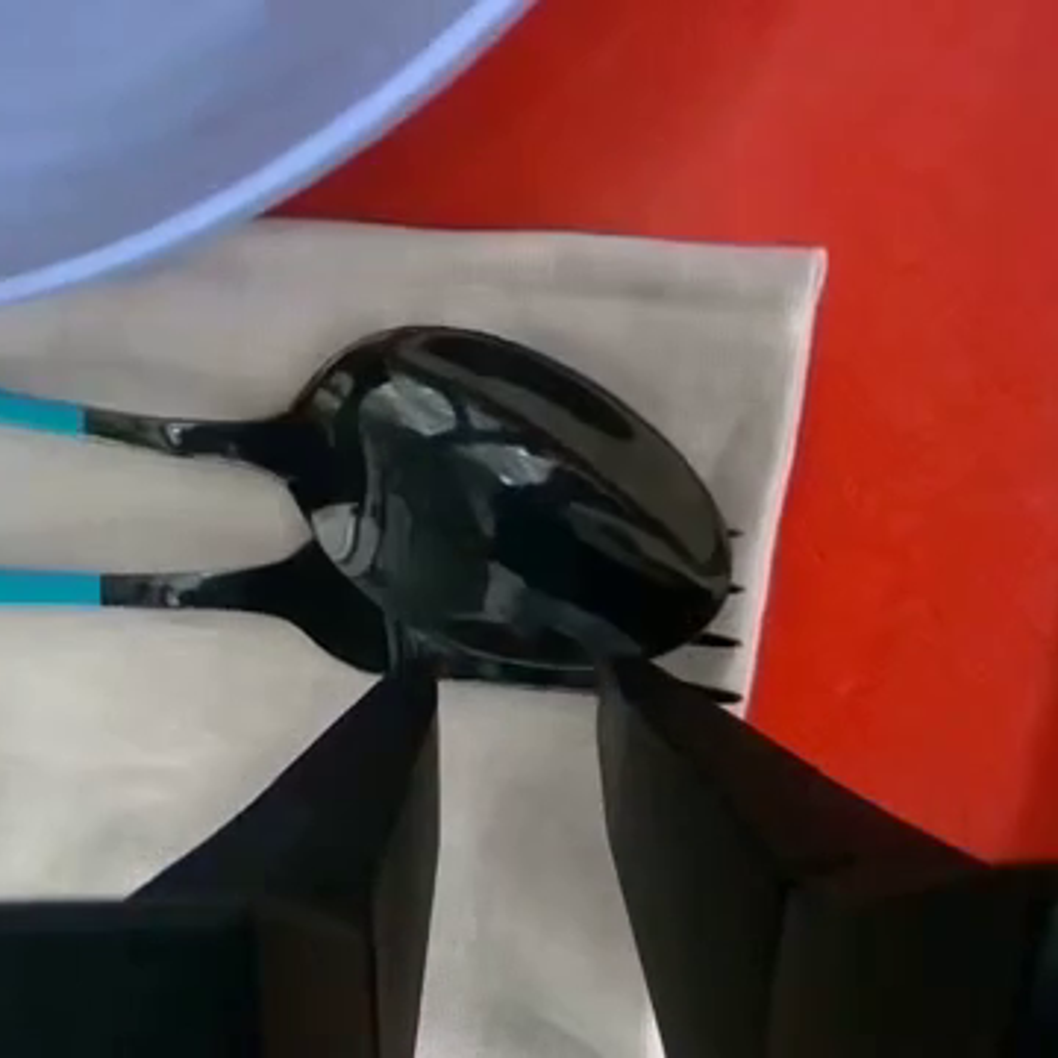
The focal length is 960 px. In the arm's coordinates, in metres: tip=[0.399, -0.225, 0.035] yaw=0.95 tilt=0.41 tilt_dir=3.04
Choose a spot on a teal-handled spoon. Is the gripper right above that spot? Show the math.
Teal-handled spoon: pixel (524, 486)
Going straight down, the gripper lands at: (526, 674)
Gap right in the image ~ 0.000 m
Gap up in the image ~ 0.024 m
Image right, in the arm's axes = (cos(yaw), sin(yaw)) = (cos(0.95), sin(0.95)) = (0.582, 0.813)
Image up, in the arm's axes = (-sin(yaw), cos(yaw)) = (-0.813, 0.582)
Move = gap right * image right + gap up * image up = 0.000 * (0.582, 0.813) + 0.024 * (-0.813, 0.582) = (-0.020, 0.014) m
New position = tip + move = (0.399, -0.225) + (-0.020, 0.014) = (0.379, -0.211) m
Length of the move = sqrt((-0.020)**2 + 0.014**2) = 0.024 m
Lined up (within 0.02 m)? 0.024 >= 0.02, so no
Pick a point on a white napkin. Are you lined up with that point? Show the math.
White napkin: pixel (54, 750)
Going straight down, the gripper lands at: (526, 674)
Gap right in the image ~ -0.077 m
Gap up in the image ~ -0.017 m
Image right, in the arm's axes = (cos(yaw), sin(yaw)) = (cos(0.95), sin(0.95)) = (0.582, 0.813)
Image up, in the arm's axes = (-sin(yaw), cos(yaw)) = (-0.813, 0.582)
Move = gap right * image right + gap up * image up = -0.077 * (0.582, 0.813) + (-0.017) * (-0.813, 0.582) = (-0.031, -0.072) m
New position = tip + move = (0.399, -0.225) + (-0.031, -0.072) = (0.368, -0.297) m
Length of the move = sqrt((-0.031)**2 + (-0.072)**2) = 0.078 m
Lined up (within 0.02 m)? 0.078 >= 0.02, so no
